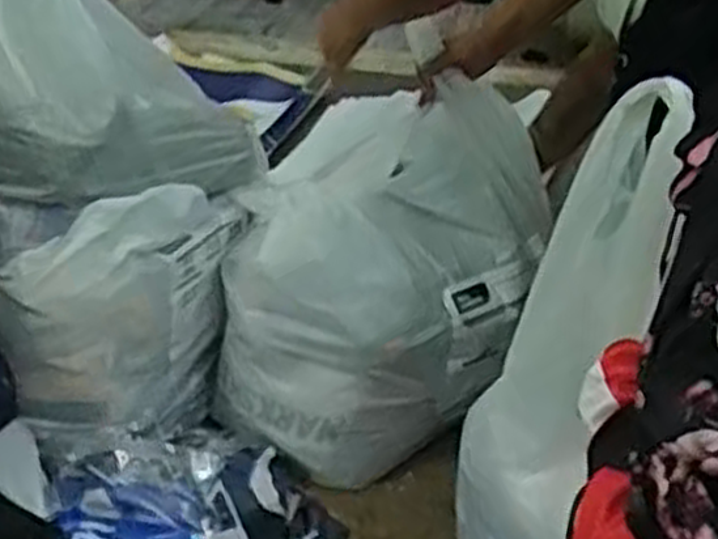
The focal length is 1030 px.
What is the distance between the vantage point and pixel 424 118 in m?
1.415

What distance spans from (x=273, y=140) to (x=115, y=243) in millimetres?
1104

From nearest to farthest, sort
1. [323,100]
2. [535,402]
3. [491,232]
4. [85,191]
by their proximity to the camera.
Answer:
[535,402], [85,191], [491,232], [323,100]

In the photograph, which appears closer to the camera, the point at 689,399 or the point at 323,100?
the point at 689,399

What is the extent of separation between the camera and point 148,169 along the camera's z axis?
4.165 feet

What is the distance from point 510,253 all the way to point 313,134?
3.385 feet

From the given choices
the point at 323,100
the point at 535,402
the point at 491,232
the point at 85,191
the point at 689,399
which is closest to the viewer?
the point at 689,399

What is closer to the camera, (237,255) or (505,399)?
(505,399)

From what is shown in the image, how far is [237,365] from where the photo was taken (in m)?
1.373

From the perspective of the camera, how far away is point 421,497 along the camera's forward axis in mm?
1414

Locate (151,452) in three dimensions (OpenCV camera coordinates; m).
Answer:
(-0.247, 0.217, 1.228)

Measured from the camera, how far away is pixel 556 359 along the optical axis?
1085mm

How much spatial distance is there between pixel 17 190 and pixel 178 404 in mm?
355

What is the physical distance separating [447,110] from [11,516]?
0.761 m

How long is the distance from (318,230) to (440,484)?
39.8 cm

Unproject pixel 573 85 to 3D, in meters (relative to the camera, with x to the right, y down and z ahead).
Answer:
(0.306, -0.263, 1.465)

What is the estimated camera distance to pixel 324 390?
4.386ft

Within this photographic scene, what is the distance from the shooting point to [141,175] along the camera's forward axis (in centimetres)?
126.6

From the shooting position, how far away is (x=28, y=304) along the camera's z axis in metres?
1.197

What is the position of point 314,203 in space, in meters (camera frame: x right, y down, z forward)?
(-0.058, -0.086, 1.339)

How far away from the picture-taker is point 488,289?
1.345 m

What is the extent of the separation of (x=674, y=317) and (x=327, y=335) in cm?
69.4

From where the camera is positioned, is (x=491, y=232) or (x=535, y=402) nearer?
(x=535, y=402)
